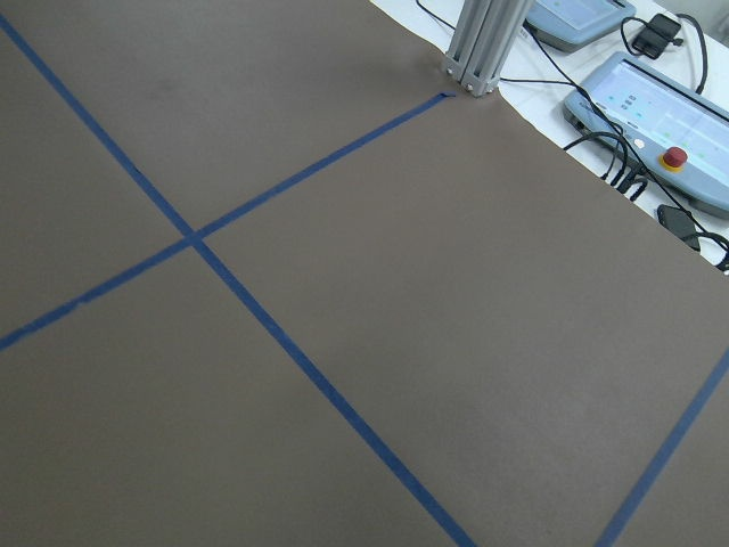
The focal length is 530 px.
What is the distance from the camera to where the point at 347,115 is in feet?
1.901

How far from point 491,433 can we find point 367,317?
0.136 metres

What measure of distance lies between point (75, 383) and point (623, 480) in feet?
1.372

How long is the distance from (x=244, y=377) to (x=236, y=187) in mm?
190

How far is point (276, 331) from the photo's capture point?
1.400 ft

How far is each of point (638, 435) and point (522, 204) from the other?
0.245 metres

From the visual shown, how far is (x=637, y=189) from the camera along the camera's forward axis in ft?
2.162

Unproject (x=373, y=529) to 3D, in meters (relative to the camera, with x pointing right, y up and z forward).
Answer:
(0.005, -0.176, 0.360)

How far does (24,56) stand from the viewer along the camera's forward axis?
0.545 m

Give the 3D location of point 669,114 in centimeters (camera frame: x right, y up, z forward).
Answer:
(47.0, 24.4, 81.4)

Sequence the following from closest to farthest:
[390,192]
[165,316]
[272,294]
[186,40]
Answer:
[165,316] → [272,294] → [390,192] → [186,40]

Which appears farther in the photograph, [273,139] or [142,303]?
[273,139]

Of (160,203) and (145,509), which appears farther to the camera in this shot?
(160,203)

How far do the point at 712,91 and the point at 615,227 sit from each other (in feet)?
1.863

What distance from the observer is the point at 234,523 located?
1.140 feet

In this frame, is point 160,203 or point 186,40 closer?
point 160,203

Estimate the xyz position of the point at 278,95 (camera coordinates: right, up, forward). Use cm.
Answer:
(-9.6, 19.4, 57.7)

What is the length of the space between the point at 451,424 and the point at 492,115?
378 millimetres

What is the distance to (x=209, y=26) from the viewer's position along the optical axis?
0.621m

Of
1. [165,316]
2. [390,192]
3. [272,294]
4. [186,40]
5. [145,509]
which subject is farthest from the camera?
[186,40]

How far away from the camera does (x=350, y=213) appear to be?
1.659 ft

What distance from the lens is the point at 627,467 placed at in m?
0.414

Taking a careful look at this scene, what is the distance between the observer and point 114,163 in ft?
1.607
